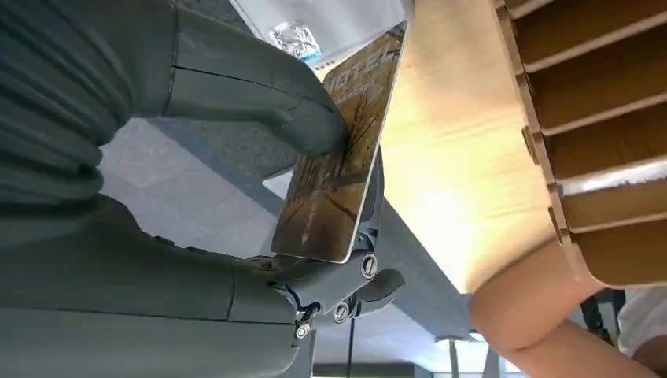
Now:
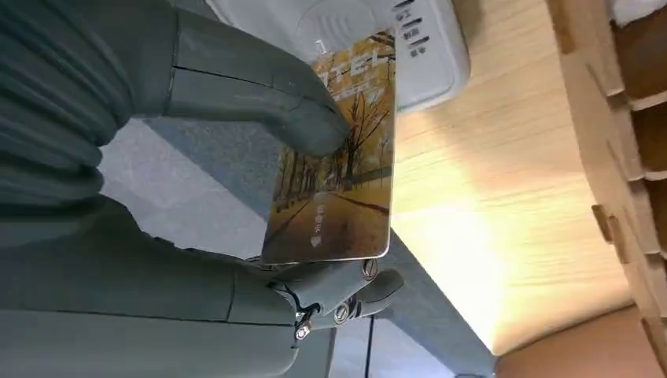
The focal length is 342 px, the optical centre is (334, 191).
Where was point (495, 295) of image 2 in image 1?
[458, 231]
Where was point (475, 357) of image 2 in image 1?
[452, 318]
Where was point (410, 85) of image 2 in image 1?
[368, 21]
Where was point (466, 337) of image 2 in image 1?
[445, 300]
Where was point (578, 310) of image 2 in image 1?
[529, 240]
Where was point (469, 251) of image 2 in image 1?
[433, 187]
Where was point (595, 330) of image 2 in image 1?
[543, 257]
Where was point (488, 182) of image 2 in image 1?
[443, 117]
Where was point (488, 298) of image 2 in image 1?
[453, 234]
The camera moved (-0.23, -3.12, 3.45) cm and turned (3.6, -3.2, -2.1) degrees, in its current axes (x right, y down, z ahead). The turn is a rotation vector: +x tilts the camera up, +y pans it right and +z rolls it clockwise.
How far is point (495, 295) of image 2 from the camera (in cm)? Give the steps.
Same point in image 1: (458, 231)
Lens distortion: small
Without the rotation = (458, 231) rotated by (-3.6, 3.2, 2.1) degrees = (479, 259)
Shift in y = 259 - 295 = -36 px
Pixels from centre = 259 - 191 = 68 px
Depth = (focal length * move down - pixels from centre * move ahead) / shift = (342 * (-3.12) - 68 * 3.45) / (-36) = (-1067.04 - 234.6) / (-36) = -1301.64 / (-36) = 36.2 cm
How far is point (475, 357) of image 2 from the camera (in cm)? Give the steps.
Same point in image 1: (452, 318)
Lens distortion: small
Without the rotation = (452, 318) rotated by (-3.6, 3.2, 2.1) degrees = (472, 351)
Shift in y = 351 - 357 = -6 px, too small to triangulate
Estimated depth ≈ 304.1 cm
